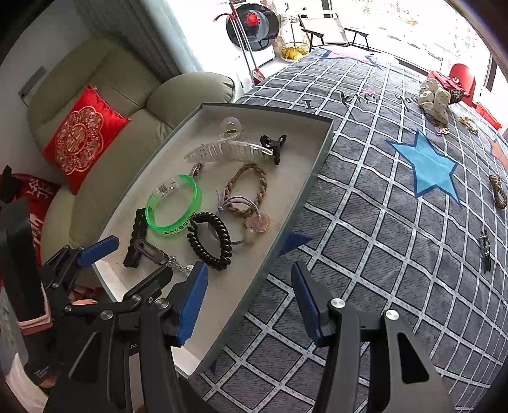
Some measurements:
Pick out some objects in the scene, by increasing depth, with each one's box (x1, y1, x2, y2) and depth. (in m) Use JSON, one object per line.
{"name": "black spiral hair tie", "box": [187, 212, 232, 271], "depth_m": 0.170}
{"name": "brown braided hair tie", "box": [224, 163, 267, 218], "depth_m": 0.190}
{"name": "black hair clip", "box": [123, 208, 148, 268], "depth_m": 0.200}
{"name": "black hair clip", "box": [260, 135, 287, 165], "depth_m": 0.204}
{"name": "clear hair claw clip", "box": [184, 117, 273, 164], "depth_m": 0.213}
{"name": "green bracelet", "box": [145, 174, 202, 235], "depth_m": 0.231}

